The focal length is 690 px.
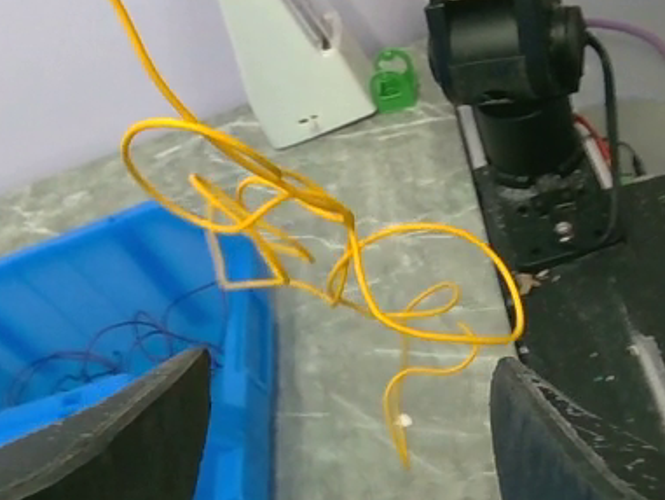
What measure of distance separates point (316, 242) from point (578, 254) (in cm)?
20.4

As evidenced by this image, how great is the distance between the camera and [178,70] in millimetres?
752

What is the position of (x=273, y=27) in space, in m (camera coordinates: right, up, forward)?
(-0.048, 0.182, 0.574)

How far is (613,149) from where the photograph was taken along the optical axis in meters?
0.396

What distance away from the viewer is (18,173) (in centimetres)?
83.9

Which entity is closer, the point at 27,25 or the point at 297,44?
the point at 297,44

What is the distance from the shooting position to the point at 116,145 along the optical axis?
815 millimetres

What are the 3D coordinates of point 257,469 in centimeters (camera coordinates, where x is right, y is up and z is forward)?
(-4.1, -12.0, 37.0)

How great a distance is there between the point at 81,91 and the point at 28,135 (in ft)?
0.300

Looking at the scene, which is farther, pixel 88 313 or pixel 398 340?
pixel 88 313

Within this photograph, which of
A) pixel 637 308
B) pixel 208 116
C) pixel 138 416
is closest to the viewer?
pixel 138 416

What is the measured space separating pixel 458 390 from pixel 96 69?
0.553m

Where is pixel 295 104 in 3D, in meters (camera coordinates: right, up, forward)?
(-0.032, 0.128, 0.616)

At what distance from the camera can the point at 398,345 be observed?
1.425 ft

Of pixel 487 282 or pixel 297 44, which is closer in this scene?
pixel 487 282

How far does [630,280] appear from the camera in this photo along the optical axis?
1.293ft

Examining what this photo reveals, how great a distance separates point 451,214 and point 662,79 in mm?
191

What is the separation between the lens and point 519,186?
1.537ft

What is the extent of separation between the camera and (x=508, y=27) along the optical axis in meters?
0.373

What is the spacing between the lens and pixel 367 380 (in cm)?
42.5

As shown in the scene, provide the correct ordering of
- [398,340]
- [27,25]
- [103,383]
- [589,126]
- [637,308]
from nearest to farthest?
[103,383]
[637,308]
[398,340]
[589,126]
[27,25]

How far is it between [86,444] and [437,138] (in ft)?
1.653

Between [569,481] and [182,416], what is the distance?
7.4 cm
